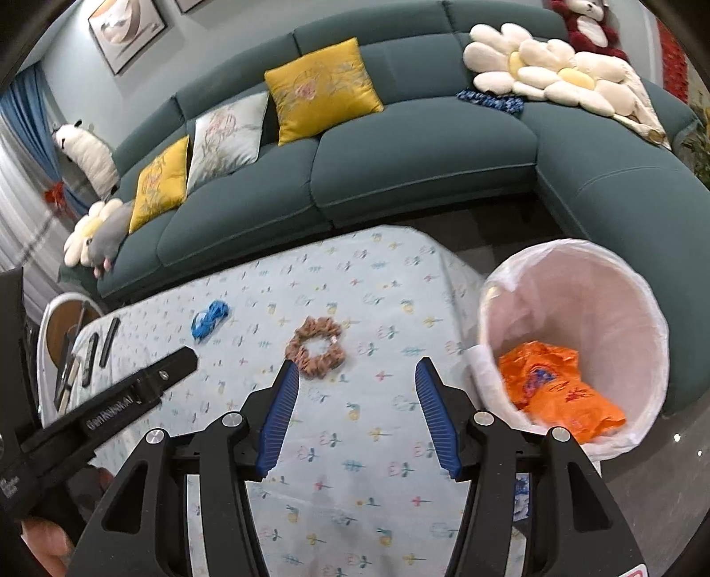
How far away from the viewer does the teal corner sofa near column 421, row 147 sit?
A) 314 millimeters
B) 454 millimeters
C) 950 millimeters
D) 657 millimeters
D
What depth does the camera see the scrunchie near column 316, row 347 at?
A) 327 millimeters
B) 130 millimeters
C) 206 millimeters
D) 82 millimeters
A
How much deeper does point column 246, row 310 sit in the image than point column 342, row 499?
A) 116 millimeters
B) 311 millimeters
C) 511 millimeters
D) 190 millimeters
D
